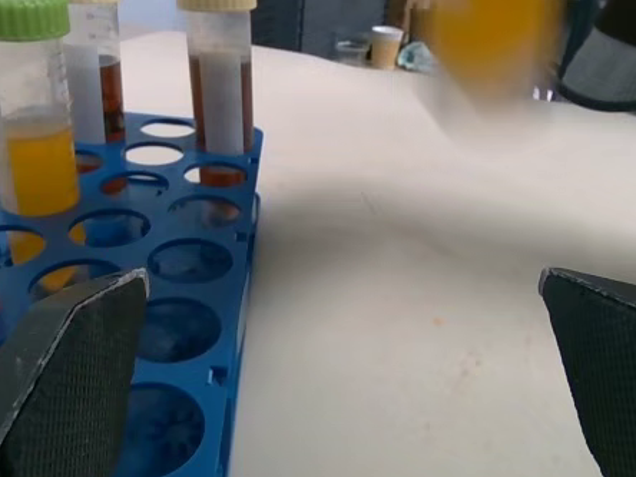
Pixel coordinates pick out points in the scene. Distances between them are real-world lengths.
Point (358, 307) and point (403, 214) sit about 3.8 in from each other.
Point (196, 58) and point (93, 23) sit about 1.8 in from each other.
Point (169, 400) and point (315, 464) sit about 2.3 in from each other.
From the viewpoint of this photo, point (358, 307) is 9.7 in away.
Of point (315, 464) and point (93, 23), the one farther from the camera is point (93, 23).
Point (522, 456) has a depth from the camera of 7.3 in.
